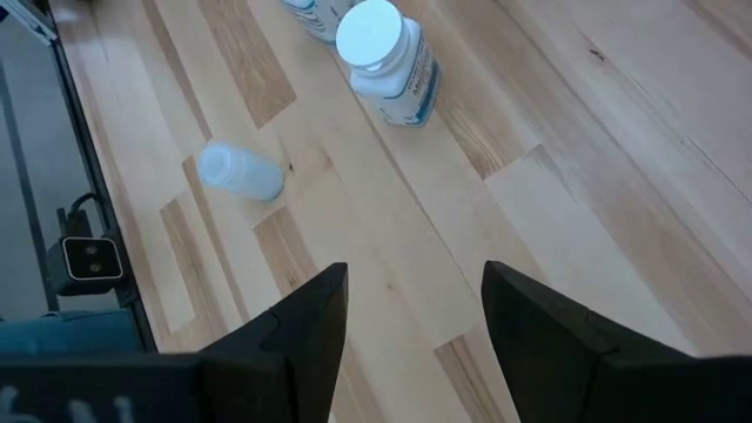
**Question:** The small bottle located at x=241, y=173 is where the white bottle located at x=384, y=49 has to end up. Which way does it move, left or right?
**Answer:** left

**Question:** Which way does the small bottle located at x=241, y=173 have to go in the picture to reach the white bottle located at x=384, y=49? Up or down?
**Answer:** up

